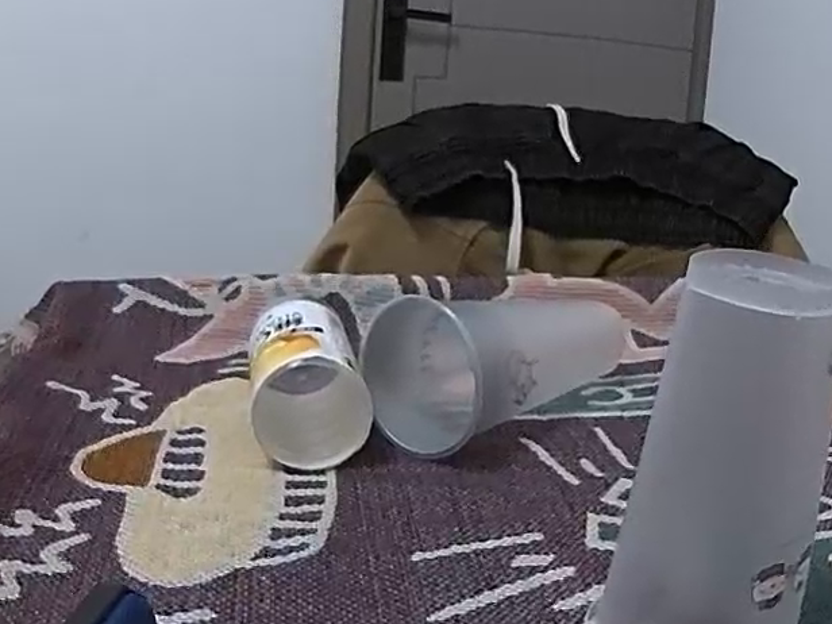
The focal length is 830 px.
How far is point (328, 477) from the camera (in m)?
0.418
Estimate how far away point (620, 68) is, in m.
1.907
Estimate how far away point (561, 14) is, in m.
1.823
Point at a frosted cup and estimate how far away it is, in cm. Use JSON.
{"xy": [697, 611], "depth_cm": 26.8}
